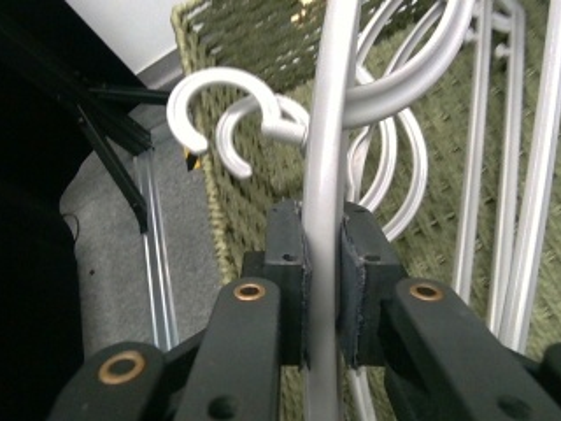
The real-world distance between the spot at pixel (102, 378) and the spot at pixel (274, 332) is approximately 0.03 m.
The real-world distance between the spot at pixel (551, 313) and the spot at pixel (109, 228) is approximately 1.27 m.
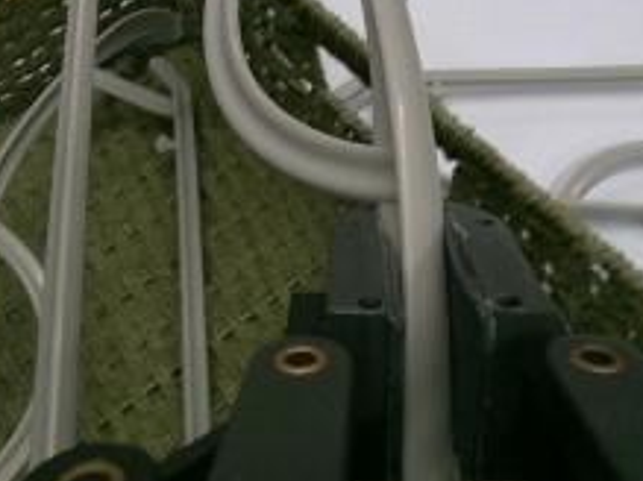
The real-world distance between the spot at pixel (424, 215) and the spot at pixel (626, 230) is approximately 0.27 m.
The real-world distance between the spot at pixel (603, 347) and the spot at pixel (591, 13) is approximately 0.40 m.
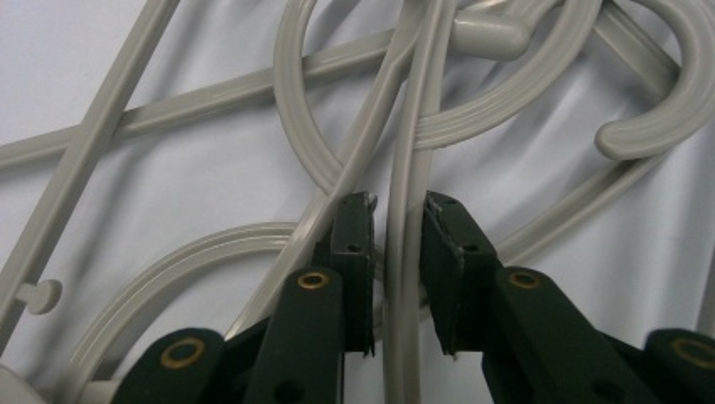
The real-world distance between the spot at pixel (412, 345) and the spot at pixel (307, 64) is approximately 0.10 m.
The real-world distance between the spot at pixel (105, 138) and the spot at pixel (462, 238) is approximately 0.13 m.
